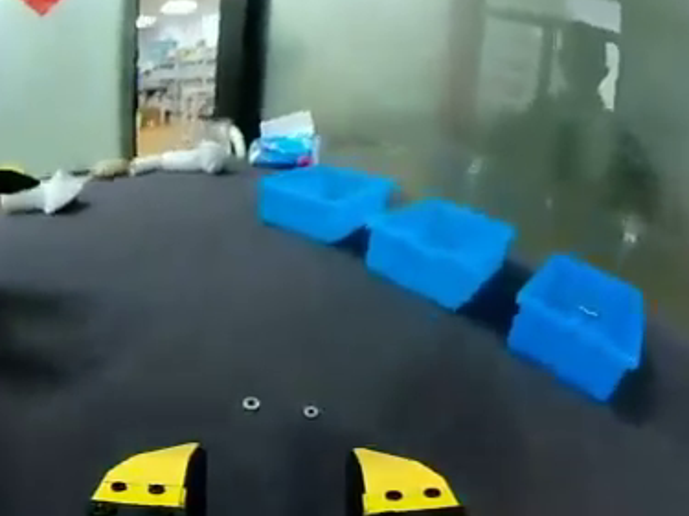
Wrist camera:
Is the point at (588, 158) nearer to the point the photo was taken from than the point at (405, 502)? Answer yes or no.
No
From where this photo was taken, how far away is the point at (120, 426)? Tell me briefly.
The point at (120, 426) sits about 7.0 in away.
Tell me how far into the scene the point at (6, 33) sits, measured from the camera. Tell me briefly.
It's roughly 36.7 in from the lens.
